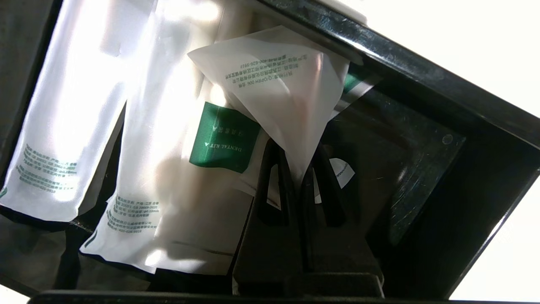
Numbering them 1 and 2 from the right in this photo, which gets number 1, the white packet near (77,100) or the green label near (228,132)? The green label.
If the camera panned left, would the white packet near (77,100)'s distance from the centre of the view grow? No.
